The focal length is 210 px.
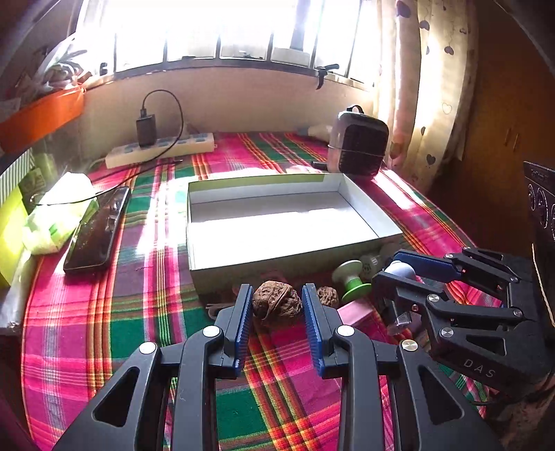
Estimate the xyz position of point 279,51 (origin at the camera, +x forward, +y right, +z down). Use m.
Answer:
(0.458, 0.007, -0.494)

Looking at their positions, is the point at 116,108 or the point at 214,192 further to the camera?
the point at 116,108

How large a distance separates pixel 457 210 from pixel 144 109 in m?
1.26

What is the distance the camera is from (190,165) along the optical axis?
366mm

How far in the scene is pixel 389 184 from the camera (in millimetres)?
433

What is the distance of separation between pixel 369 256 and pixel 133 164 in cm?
46.1

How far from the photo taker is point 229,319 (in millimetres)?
85

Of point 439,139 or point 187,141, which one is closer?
point 187,141

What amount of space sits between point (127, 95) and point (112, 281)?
1.569ft

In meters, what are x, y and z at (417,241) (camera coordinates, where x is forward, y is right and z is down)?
(0.285, 0.220, 0.022)

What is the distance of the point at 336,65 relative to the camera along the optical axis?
49.6 centimetres

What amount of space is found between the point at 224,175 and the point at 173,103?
30.7 cm

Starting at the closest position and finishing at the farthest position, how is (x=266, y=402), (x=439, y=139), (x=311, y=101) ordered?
1. (x=266, y=402)
2. (x=311, y=101)
3. (x=439, y=139)

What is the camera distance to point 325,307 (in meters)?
0.09

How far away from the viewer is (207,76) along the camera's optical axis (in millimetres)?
429

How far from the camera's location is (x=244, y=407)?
0.11 m

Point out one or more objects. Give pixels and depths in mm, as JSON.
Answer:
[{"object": "open white box", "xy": [357, 203], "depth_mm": 308}, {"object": "smaller walnut", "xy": [328, 295], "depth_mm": 164}, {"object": "large walnut", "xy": [276, 301], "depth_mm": 102}, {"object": "power strip", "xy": [159, 151], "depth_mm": 382}, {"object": "small heater", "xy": [359, 144], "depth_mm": 352}, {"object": "phone", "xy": [99, 231], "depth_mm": 202}]

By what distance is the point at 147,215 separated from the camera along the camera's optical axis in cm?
24.9
